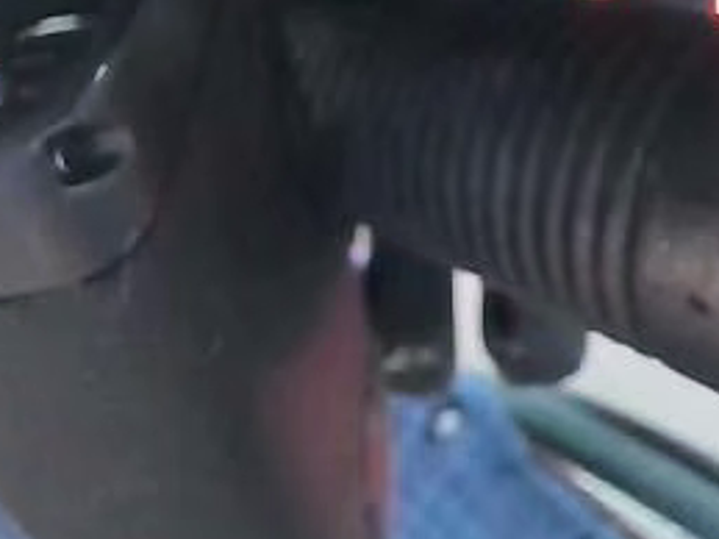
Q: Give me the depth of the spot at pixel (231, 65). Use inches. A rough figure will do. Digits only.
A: 3
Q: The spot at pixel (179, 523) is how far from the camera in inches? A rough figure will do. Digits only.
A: 3
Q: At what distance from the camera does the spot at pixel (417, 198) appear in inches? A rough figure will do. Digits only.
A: 3
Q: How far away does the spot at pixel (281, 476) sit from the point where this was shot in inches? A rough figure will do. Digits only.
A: 3
